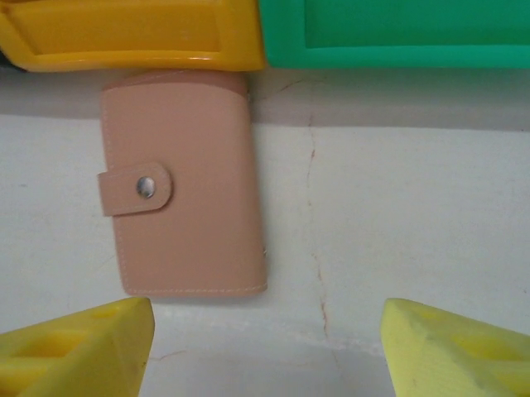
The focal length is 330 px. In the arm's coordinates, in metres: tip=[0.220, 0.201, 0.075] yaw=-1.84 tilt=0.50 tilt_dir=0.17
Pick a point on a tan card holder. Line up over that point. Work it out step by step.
Tan card holder: at (179, 185)
Going straight down, the gripper lands at: (296, 267)
Gap right in the image ≈ -0.051 m
Gap up in the image ≈ 0.039 m
Image right, in the arm's axes = (cos(yaw), sin(yaw)) = (cos(-1.84), sin(-1.84)) = (-0.266, -0.964)
Image up, in the arm's axes = (-sin(yaw), cos(yaw)) = (0.964, -0.266)
Move = gap right × image right + gap up × image up = -0.051 × (-0.266, -0.964) + 0.039 × (0.964, -0.266) = (0.051, 0.039) m
New position = tip + move = (0.220, 0.201) + (0.051, 0.039) = (0.271, 0.240) m
Length of the move = √(0.051² + 0.039²) = 0.064 m
Lined up already (within 0.02 m)? 0.064 ≥ 0.02, so no
